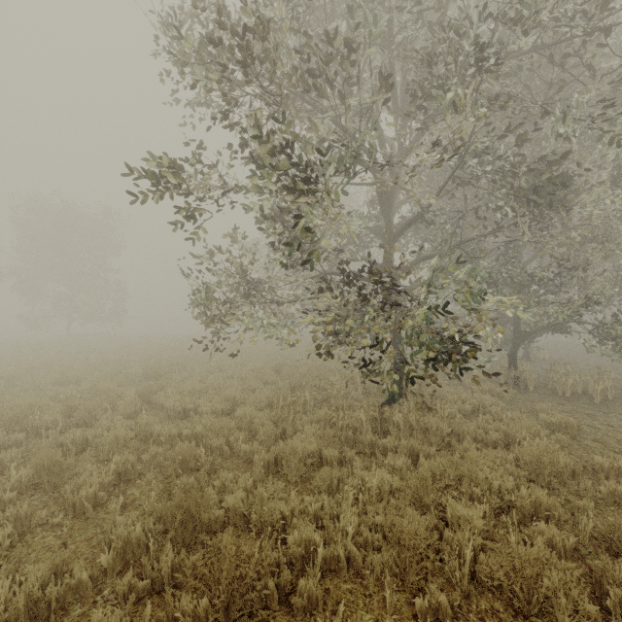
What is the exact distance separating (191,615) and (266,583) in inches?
28.0

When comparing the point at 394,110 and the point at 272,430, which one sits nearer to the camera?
the point at 272,430

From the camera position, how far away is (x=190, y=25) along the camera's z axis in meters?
6.77

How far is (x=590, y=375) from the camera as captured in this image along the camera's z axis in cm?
1109

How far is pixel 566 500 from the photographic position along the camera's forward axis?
4.86 m

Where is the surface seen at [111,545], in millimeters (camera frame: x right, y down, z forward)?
(-2338, 2748, 3641)

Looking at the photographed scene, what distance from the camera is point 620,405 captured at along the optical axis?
382 inches

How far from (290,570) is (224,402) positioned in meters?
5.67

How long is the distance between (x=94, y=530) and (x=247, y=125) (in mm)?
6141

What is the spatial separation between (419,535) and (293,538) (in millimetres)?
1451

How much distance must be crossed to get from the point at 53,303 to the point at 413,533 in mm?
34710

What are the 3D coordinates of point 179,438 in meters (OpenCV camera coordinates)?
(-2.92, 2.83, 6.89)

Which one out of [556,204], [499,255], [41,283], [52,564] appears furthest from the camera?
[41,283]

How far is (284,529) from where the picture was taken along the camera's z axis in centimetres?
418

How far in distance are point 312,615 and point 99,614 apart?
1952 millimetres

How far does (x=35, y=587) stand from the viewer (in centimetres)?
293

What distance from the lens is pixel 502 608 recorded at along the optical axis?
308 centimetres

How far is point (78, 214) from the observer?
29844 mm

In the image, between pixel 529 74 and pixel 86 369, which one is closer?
pixel 529 74

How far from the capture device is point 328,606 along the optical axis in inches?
122

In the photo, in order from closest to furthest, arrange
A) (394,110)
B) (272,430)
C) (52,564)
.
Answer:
(52,564) → (272,430) → (394,110)

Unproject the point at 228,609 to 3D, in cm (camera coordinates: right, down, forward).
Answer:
(-77, 280, 291)

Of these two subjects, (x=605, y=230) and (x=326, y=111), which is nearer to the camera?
(x=326, y=111)
